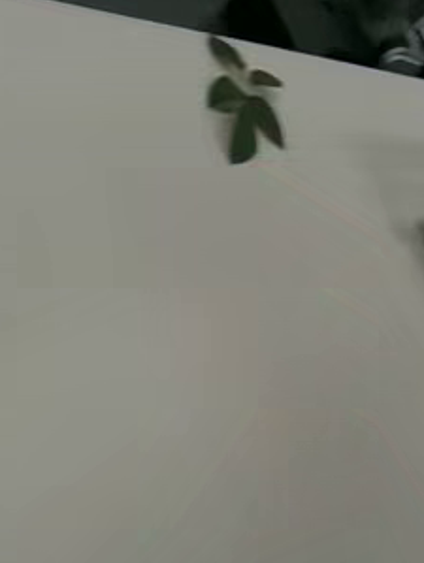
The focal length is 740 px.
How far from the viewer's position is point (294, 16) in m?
2.463

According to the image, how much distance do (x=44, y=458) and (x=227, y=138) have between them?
1.271 ft

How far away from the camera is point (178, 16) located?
247.2 centimetres

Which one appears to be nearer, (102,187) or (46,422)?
(46,422)

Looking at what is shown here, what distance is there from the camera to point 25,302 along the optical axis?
0.452 metres

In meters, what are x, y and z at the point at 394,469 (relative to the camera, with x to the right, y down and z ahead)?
(0.155, 0.159, 0.607)

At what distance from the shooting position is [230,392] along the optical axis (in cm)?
52.6

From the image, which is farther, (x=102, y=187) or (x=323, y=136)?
(x=323, y=136)

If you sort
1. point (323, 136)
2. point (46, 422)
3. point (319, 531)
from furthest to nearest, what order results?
point (323, 136), point (319, 531), point (46, 422)

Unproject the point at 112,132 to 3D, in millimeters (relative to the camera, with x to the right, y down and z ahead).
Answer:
(-76, -111, 593)

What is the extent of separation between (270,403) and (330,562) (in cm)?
12.4

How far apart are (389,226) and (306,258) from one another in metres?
0.184

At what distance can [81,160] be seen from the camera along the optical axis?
1.813ft

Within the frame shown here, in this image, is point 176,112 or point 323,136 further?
point 323,136

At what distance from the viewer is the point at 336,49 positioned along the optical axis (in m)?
2.542

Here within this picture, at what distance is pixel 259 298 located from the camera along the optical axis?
23.88 inches

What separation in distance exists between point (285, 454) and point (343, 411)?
0.302 ft

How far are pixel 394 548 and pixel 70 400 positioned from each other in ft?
0.959

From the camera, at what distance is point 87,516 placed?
1.304ft

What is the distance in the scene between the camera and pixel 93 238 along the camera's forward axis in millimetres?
519

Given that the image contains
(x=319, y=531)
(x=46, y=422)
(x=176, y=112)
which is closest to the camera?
(x=46, y=422)

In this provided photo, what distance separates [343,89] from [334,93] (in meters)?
0.033

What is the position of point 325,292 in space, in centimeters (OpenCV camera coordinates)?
(10.2, 1.2, 67.6)
